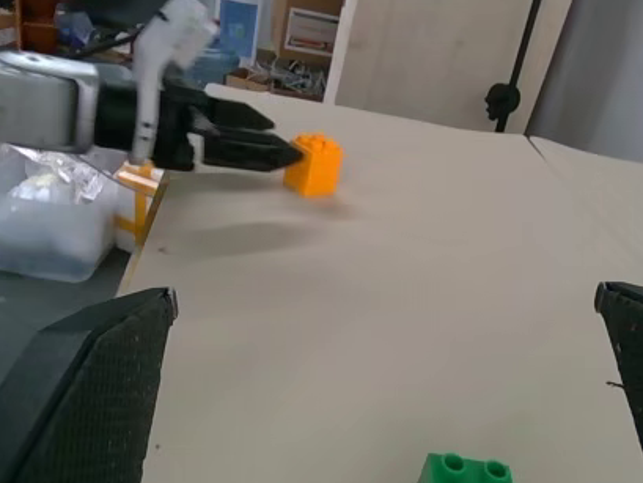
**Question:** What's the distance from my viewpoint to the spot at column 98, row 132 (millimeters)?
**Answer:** 411 millimeters

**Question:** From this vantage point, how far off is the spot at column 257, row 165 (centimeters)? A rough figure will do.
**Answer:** 45 centimeters

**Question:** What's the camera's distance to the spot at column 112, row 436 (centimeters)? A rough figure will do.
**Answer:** 8 centimeters

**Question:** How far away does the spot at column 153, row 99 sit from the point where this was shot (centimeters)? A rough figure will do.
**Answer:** 41 centimeters

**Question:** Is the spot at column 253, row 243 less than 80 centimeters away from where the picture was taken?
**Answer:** yes

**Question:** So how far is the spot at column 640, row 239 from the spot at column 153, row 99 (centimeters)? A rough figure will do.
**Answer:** 43 centimeters

